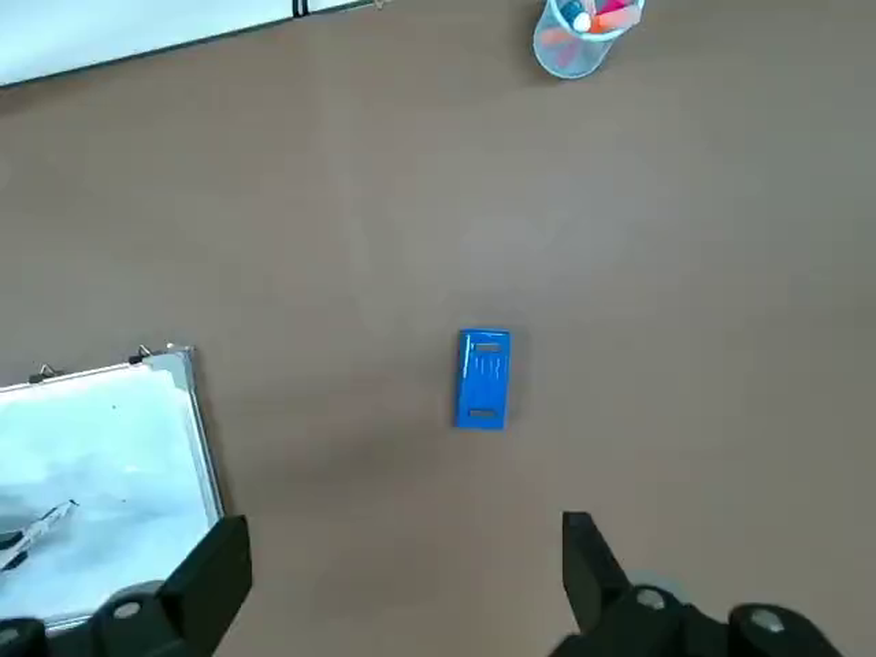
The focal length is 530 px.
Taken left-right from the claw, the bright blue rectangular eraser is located 5.5 cm right.
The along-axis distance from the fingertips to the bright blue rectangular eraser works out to 40.9 cm.
